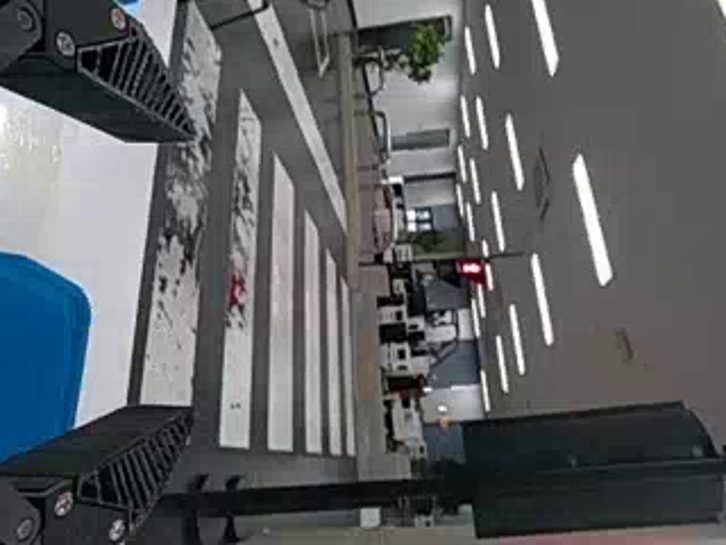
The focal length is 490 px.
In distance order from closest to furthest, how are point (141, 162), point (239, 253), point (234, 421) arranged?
point (141, 162) → point (234, 421) → point (239, 253)

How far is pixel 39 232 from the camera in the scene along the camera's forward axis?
1.472 ft

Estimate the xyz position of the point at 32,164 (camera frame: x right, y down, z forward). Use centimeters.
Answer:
(-30.1, -9.8, 44.9)

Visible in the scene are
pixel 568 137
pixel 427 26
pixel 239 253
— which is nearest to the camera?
pixel 239 253

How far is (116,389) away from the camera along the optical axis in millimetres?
537

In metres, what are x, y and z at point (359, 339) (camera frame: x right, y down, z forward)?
(-0.049, 0.974, 7.190)

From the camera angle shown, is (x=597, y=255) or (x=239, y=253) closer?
(x=239, y=253)

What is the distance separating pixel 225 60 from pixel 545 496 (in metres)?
2.953

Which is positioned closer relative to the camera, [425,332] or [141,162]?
[141,162]

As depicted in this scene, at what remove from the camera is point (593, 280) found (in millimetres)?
4329

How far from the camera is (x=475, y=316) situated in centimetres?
761.4

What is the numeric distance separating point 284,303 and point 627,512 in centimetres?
284.1

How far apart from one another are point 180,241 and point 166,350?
0.516 metres

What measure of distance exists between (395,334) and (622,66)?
5.278m

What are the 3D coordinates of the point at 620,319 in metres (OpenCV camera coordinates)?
(2.052, 0.371, 3.882)

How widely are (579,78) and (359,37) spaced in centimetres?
461.9

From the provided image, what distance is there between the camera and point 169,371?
2.063 metres

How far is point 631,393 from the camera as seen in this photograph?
3793mm

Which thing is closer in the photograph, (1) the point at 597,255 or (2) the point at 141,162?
(2) the point at 141,162

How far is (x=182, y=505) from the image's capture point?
1511 millimetres

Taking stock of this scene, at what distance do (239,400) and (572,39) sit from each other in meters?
4.094

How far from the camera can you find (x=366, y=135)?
8020mm

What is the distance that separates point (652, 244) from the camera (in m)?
3.350
